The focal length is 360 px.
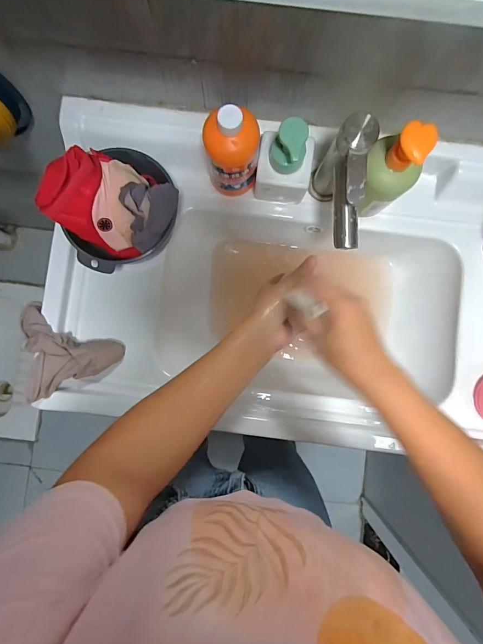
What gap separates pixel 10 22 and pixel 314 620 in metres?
0.659

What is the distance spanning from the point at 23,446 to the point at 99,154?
48.89 inches

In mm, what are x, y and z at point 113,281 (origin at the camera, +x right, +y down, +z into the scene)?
(-204, -65, 564)

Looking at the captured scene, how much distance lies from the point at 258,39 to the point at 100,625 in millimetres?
513

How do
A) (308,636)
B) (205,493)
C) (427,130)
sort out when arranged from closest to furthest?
(308,636), (427,130), (205,493)

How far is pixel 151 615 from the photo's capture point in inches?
6.93

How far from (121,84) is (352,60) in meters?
0.308

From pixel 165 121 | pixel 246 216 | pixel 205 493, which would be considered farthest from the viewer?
pixel 246 216

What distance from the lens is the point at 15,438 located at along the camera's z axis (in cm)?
130.2

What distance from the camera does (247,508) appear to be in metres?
0.266

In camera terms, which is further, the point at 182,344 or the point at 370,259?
the point at 370,259

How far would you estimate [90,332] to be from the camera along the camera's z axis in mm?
562

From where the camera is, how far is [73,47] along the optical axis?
1.465ft

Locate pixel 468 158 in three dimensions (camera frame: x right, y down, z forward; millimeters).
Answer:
(331, -239, 519)

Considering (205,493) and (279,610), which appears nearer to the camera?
(279,610)

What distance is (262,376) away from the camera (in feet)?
1.795

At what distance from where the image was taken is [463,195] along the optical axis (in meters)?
0.541

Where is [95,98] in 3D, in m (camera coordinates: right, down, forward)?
(-0.215, -0.329, 0.514)

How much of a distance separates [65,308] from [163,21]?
395 mm

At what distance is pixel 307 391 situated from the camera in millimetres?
551

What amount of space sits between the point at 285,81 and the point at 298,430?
0.476m

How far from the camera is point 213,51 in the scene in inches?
16.15

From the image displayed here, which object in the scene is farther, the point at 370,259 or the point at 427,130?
the point at 370,259
